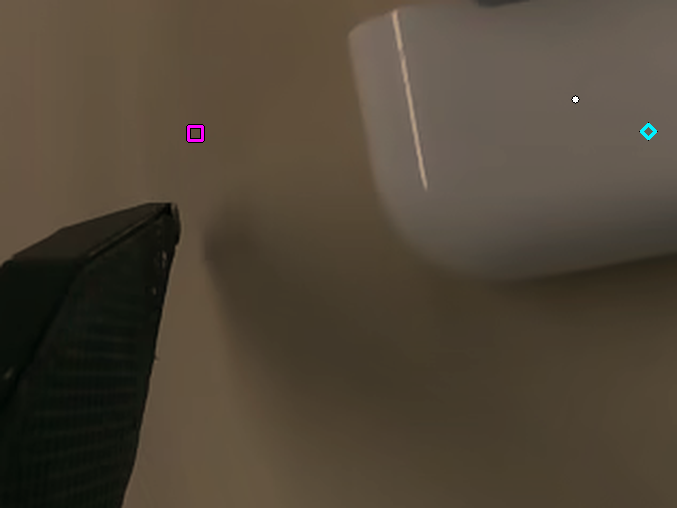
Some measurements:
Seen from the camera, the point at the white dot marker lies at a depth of 0.082 m.
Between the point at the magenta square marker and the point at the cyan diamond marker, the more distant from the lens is the point at the magenta square marker.
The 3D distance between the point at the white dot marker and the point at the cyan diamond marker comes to 0.008 m.
